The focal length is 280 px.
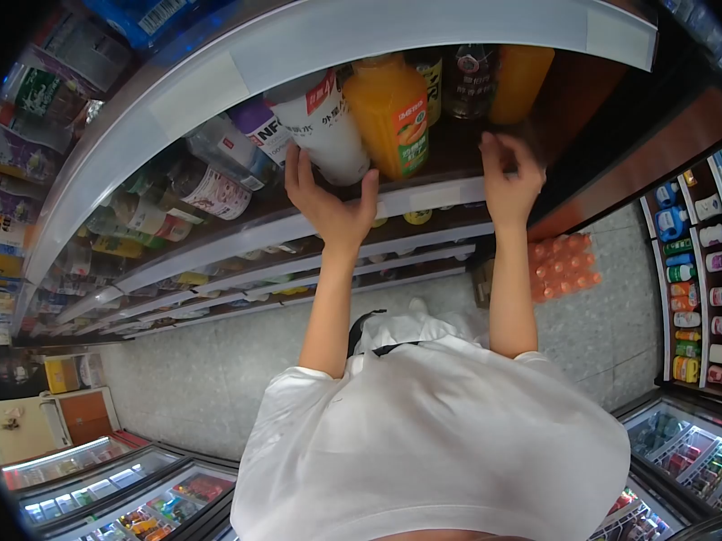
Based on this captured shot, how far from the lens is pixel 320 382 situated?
34.3 cm

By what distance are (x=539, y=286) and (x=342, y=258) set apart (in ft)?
1.949

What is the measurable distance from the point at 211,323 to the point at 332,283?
5.803 feet

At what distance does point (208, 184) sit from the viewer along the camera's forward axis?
0.945ft

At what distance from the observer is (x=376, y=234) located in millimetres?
628

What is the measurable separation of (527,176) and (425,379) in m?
0.234

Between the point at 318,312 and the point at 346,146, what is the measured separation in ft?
0.710

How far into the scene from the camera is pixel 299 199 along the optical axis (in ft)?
0.997

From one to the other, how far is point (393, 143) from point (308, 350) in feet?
0.958

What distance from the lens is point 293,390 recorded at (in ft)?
1.113

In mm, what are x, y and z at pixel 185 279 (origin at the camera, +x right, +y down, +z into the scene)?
(-491, 21, 665)

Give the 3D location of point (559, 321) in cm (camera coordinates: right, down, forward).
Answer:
(105.2, 26.6, 118.6)

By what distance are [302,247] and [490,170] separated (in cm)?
49.5

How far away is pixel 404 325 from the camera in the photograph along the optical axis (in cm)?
47.2

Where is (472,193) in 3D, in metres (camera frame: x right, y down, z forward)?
(0.146, -0.105, 0.338)

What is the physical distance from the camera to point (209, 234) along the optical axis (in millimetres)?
423

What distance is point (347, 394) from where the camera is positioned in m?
0.257

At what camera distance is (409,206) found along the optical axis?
0.355 meters
